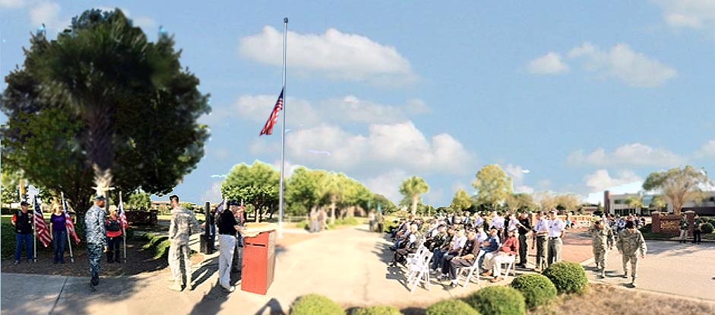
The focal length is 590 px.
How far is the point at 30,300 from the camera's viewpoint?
26.5 feet

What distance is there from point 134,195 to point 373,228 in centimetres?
257

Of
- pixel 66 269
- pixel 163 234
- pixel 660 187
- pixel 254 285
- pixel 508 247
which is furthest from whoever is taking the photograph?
pixel 660 187

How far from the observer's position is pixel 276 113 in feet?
18.3

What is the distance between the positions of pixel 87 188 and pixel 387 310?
11.5ft

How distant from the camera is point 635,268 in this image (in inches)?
508

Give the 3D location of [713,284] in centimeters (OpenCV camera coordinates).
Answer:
(796, 283, 1314)

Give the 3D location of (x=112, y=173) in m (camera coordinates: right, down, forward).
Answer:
(-2.31, 0.15, 5.52)

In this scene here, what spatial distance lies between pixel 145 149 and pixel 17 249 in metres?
8.68

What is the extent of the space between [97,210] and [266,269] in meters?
2.02

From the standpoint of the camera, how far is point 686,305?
35.0 feet

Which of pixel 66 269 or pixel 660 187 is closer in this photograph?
pixel 66 269

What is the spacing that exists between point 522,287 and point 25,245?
34.8ft

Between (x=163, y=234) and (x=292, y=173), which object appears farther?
(x=163, y=234)

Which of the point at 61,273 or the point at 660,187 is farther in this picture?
the point at 660,187

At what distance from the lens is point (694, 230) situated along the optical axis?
93.8 ft

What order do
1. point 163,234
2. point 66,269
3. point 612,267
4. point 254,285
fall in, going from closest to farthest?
point 254,285, point 163,234, point 66,269, point 612,267

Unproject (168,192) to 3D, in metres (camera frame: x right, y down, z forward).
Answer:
(-1.96, 0.37, 6.08)

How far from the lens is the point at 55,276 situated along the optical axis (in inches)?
392

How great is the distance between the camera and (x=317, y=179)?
5.77 m

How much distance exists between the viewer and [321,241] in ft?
19.4

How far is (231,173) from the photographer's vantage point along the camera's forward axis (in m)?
6.03

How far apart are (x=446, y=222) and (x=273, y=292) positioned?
3.94 metres
